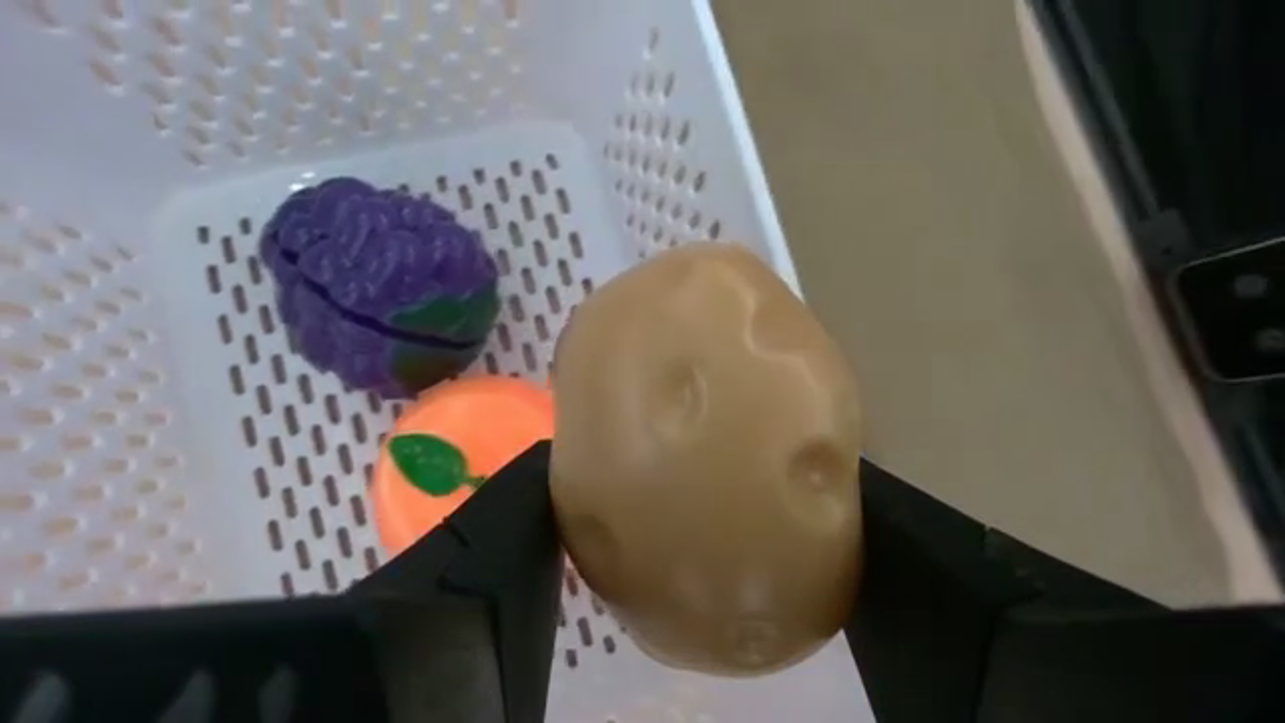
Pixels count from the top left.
Operator: Suppose something hits the tan-brown oval toy potato on the side next to the dark purple lumpy toy. Does the tan-brown oval toy potato move right or left in the image?
(A) left
(B) right
Robot: (B)
Operator: In standard image coordinates, is the x value of the dark purple lumpy toy greater than half the image width?
(A) yes
(B) no
Robot: (B)
